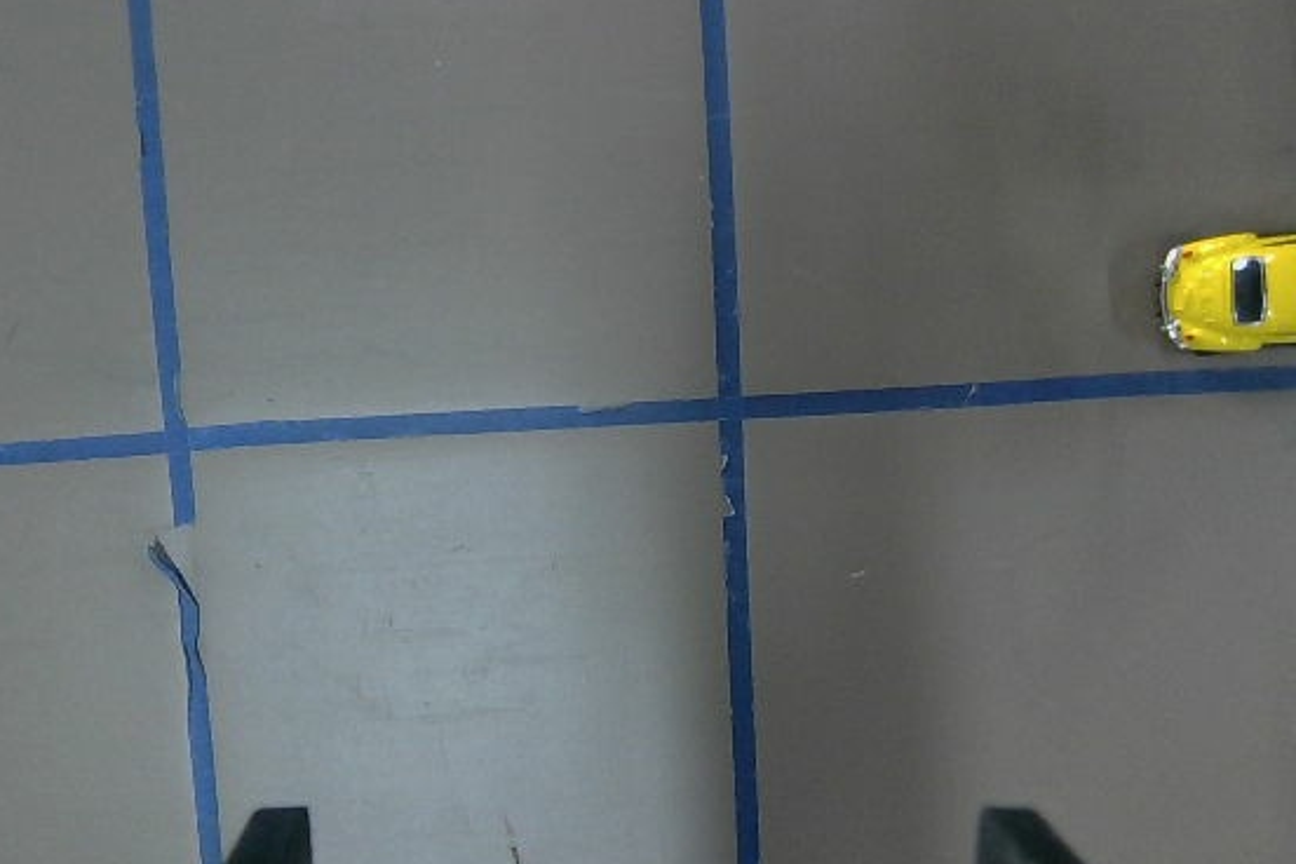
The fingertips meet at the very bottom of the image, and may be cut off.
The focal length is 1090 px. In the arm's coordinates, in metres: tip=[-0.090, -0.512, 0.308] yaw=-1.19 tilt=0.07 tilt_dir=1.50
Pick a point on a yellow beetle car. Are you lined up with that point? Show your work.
Yellow beetle car: pixel (1226, 285)
Spot straight below the gripper: (623, 518)
Error right in the picture ≈ 0.237 m
Error up in the picture ≈ 0.097 m
Picture right, in the arm's axes = (cos(yaw), sin(yaw)) = (cos(-1.19), sin(-1.19)) = (0.372, -0.928)
Picture up, in the arm's axes = (-sin(yaw), cos(yaw)) = (0.928, 0.372)
Move = error right * picture right + error up * picture up = 0.237 * (0.372, -0.928) + 0.097 * (0.928, 0.372) = (0.178, -0.184) m
Target = tip + move = (-0.090, -0.512) + (0.178, -0.184) = (0.088, -0.696) m
Length of the move = sqrt(0.178^2 + (-0.184)^2) = 0.256 m
Lined up (within 0.02 m)? 0.256 >= 0.02, so no
